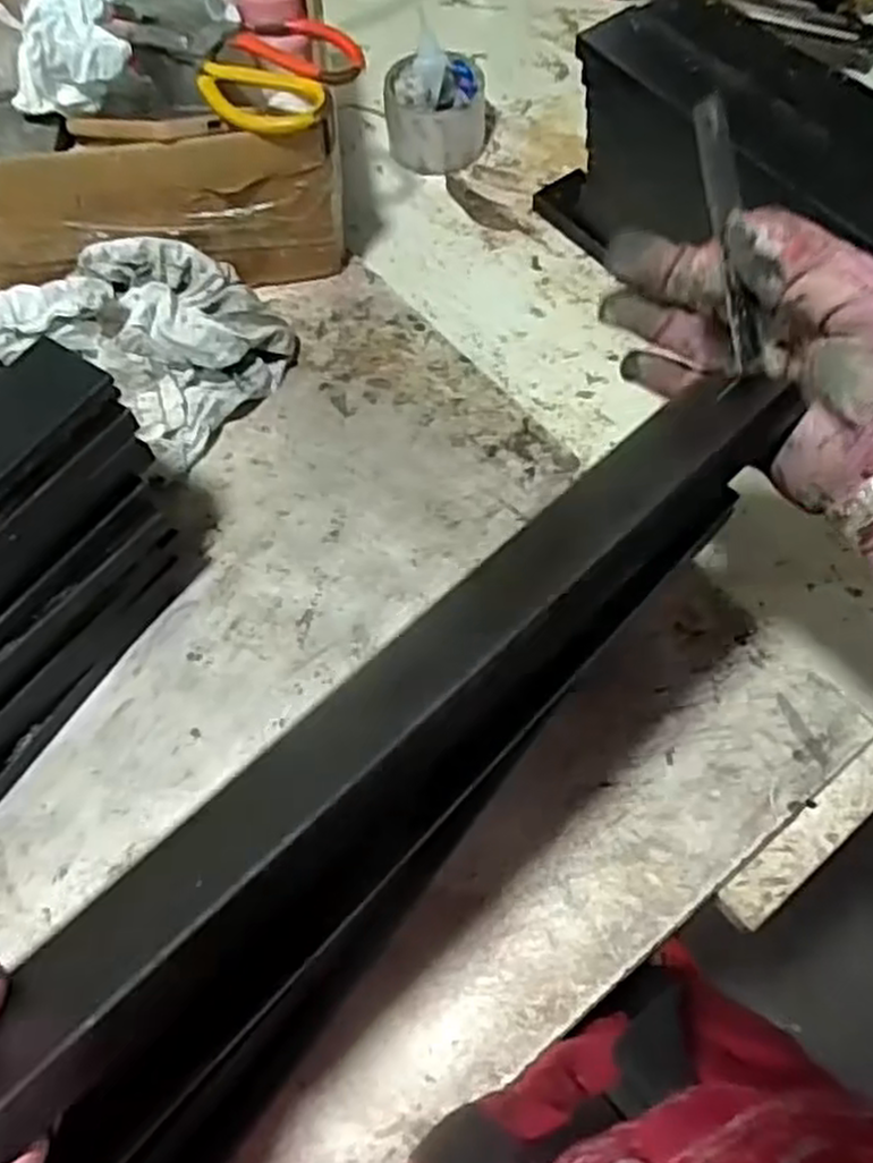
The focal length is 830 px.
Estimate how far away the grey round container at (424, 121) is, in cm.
70.2
